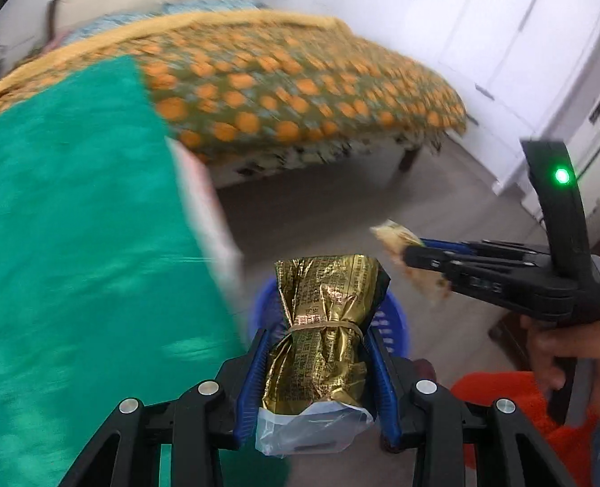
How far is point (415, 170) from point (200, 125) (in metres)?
1.109

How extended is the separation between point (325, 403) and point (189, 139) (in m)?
0.480

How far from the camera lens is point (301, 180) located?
3.282 ft

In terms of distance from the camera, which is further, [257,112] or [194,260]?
[257,112]

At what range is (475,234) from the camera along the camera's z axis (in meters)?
1.056

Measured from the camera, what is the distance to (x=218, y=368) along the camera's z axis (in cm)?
13.4

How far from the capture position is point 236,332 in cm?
14.9

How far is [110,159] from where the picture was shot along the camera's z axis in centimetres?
22.6

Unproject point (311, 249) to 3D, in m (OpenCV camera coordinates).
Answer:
(0.034, 0.018, 0.814)

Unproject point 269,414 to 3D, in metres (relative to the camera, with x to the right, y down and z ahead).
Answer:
(-0.012, 0.060, 0.084)

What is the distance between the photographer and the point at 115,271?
0.503 ft

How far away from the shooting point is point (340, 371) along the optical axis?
0.291 feet

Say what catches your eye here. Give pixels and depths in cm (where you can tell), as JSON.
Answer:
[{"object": "green cloth", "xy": [63, 239]}, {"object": "gold wrapper", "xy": [323, 320], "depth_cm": 10.6}]

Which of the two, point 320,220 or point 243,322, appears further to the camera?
point 320,220

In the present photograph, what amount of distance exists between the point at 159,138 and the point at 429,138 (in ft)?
3.515

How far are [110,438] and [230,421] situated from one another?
0.122ft

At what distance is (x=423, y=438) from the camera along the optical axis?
0.180 feet

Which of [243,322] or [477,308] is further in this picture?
[477,308]
